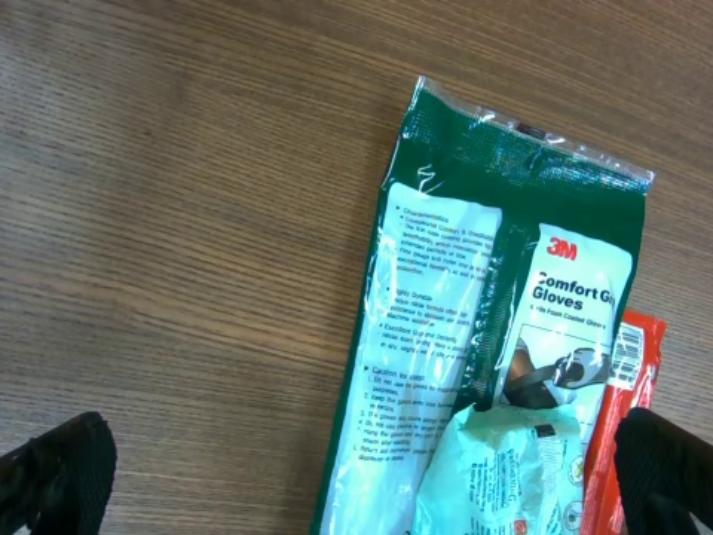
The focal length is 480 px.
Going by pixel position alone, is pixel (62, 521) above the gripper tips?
No
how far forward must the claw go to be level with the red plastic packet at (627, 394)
11.6 cm
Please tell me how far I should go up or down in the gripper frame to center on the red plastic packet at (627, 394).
Down 8.9 cm
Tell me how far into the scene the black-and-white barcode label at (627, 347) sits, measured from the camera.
23.8 cm
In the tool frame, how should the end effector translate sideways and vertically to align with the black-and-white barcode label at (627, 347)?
Right 13.0 cm / down 6.7 cm
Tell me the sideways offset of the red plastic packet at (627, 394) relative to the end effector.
Right 13.0 cm
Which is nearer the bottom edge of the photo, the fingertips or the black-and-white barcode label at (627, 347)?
The fingertips
